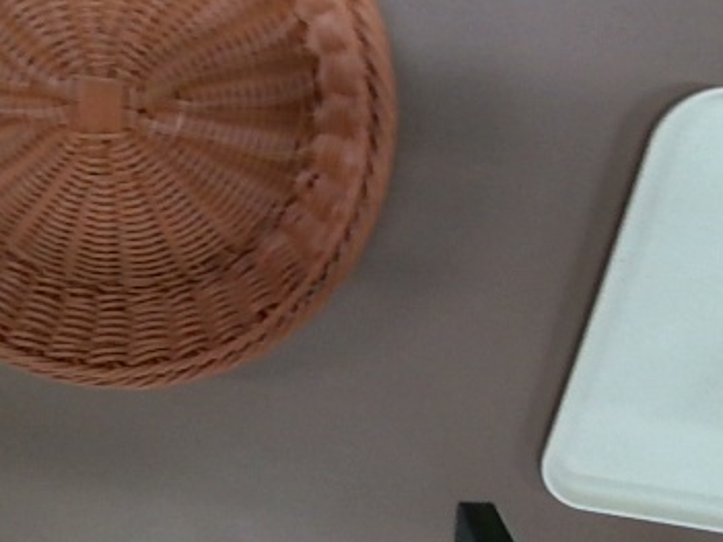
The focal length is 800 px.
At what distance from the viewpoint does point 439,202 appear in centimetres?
44.1

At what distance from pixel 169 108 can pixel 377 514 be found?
0.294 metres

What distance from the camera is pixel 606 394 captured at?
0.491m

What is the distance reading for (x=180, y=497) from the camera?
0.524m

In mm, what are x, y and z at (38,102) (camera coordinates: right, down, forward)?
(-169, -88, 401)

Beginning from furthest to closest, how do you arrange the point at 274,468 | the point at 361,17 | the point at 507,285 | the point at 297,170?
the point at 274,468 → the point at 507,285 → the point at 297,170 → the point at 361,17

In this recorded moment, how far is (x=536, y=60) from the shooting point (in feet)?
1.350

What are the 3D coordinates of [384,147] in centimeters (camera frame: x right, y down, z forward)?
(1.0, -5.7, 36.9)

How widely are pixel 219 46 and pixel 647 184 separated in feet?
0.772

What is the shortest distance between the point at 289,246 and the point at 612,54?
0.622ft

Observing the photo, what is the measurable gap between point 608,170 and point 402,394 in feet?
0.576

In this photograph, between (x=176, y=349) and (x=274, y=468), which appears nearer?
(x=176, y=349)

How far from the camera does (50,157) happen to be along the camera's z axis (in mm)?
413

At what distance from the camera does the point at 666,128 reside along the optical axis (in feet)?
1.389

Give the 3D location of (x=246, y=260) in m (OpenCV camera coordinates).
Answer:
(-0.064, -0.006, 0.434)

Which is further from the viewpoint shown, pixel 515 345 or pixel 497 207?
pixel 515 345

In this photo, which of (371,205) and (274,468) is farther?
(274,468)

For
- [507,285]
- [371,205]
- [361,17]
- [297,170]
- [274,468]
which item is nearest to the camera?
[361,17]

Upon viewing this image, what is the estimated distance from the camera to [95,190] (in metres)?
0.421

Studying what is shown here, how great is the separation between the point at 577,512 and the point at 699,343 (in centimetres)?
13.5

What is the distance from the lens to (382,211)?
1.453ft

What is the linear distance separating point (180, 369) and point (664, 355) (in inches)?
10.91

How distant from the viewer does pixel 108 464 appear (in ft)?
1.683
